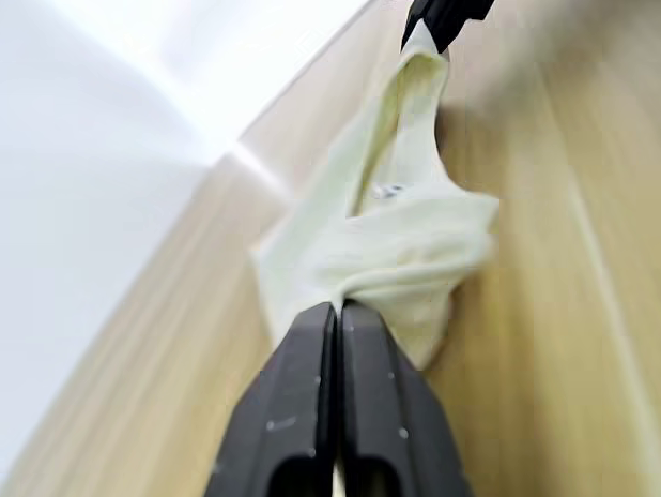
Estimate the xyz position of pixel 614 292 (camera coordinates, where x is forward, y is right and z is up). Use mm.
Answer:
(117, 104, -16)

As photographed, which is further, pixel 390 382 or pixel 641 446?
pixel 641 446

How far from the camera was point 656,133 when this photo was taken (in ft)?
0.470

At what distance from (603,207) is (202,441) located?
0.874 ft

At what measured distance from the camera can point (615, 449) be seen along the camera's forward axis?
0.297 ft

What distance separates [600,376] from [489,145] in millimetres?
151

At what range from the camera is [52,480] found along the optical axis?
0.338 metres

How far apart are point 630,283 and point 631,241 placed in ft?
0.062

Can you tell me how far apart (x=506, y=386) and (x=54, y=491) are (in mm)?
461

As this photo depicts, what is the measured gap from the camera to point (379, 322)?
77 mm

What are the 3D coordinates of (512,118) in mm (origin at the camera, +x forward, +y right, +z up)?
(210, 115, 82)

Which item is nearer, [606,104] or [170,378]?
[606,104]

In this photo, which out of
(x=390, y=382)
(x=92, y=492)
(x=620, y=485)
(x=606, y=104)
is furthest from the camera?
(x=92, y=492)

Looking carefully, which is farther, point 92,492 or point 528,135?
point 92,492

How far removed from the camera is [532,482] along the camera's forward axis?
0.321 feet

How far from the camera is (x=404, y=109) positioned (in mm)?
236

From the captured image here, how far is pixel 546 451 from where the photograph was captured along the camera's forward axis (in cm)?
10.0

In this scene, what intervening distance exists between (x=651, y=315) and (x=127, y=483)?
1.118ft

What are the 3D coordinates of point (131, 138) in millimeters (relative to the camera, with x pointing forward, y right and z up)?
(790, -470, 257)

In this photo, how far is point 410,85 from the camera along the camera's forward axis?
0.227 m

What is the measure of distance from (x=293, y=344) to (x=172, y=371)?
297 mm

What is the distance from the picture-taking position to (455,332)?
14.0 cm

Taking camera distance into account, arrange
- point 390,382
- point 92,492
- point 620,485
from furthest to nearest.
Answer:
point 92,492
point 620,485
point 390,382
